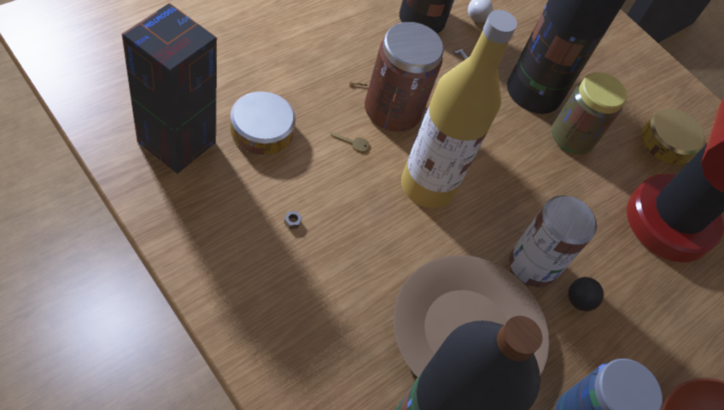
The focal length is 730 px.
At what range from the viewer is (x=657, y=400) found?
750 millimetres

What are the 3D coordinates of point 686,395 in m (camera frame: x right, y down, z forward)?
(0.383, 0.225, 0.867)

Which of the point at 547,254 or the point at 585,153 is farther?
the point at 585,153

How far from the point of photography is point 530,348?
0.541 meters

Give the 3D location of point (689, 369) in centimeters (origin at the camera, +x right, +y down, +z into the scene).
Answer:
(40.6, 20.4, 91.0)

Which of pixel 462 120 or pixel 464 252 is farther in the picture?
pixel 464 252

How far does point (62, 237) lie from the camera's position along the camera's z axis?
6.086 feet

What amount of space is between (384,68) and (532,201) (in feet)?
0.896

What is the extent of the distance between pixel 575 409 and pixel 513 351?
0.299 m

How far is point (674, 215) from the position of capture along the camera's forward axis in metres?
0.962

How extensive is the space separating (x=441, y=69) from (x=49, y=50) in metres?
0.556

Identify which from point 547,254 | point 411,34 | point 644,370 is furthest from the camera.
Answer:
point 411,34

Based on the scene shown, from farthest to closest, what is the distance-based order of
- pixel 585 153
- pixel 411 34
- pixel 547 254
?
pixel 585 153 → pixel 411 34 → pixel 547 254

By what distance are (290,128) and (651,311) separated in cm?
52.3

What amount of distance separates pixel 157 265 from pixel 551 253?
461mm

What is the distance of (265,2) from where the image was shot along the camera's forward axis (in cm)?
111.7

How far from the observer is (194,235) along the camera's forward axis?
0.889 meters

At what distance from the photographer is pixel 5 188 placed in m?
1.900

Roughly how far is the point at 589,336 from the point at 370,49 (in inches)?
20.27

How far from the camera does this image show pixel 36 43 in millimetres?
1001

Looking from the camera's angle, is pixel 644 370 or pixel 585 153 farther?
pixel 585 153

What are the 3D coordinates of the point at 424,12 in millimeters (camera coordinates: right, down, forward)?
(94, -288, 1099)

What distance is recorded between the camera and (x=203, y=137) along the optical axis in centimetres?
92.7
